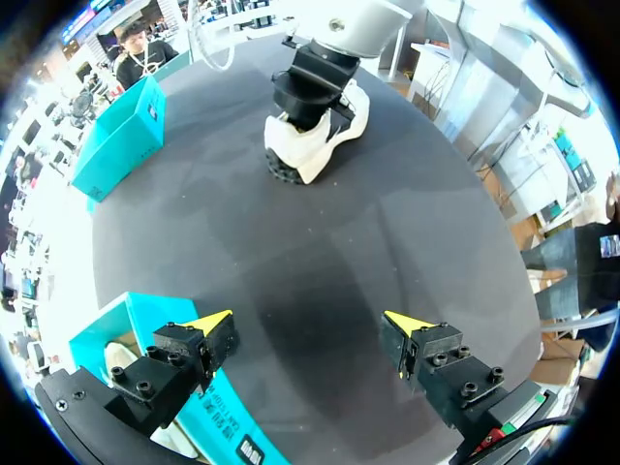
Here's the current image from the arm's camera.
<question>camera to the spot at column 270, row 143 distance pls</question>
<answer>approx. 11.0 inches</answer>
<question>I want to know how far the white sneaker seen at column 315, row 144 is from the camera.</question>
<answer>approx. 11.6 inches</answer>
<question>In this picture, how far from the camera is the spot at column 241, row 165?</question>
<answer>approx. 14.3 inches</answer>
<question>Please report the distance between the lens and the spot at column 473, row 160.</question>
<answer>approx. 24.3 inches</answer>
